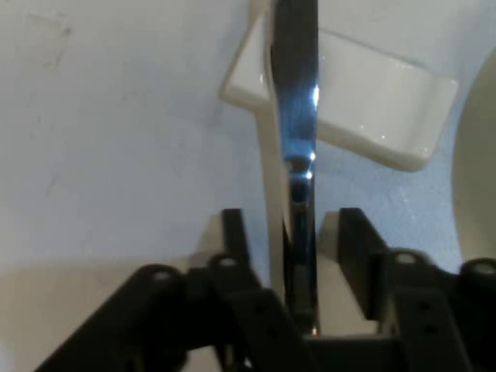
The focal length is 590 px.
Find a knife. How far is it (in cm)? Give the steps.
Pixel: (294, 47)
Opposite edges: (277, 120), (315, 119)
Apparent size = sqrt((315 - 277)^2 + (120 - 119)^2) = 38 px
True size: about 1.3 cm
Depth = focal length * true size / apparent size = 590 * 1.3 / 38 = 20.2 cm
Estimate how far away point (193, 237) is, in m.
0.215
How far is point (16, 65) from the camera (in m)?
0.236
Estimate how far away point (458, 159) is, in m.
0.211
